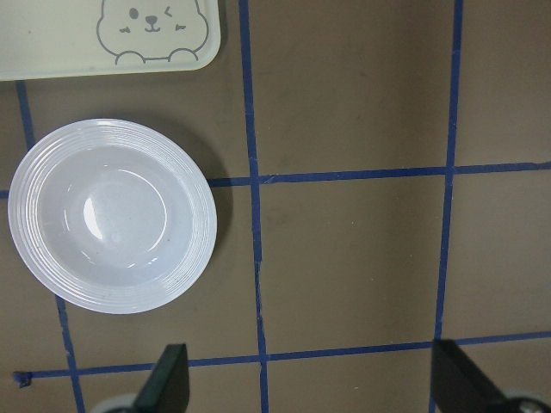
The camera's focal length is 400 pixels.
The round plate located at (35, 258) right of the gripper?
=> No.
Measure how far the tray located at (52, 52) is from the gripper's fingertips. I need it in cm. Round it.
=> I estimate 42 cm.
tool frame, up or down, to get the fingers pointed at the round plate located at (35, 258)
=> It's down.
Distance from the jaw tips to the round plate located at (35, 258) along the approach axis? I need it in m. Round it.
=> 0.28 m in the pointing direction.
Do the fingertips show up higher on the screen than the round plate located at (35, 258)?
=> No.
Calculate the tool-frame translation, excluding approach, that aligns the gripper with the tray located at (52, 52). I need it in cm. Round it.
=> Go 25 cm left and 19 cm up.
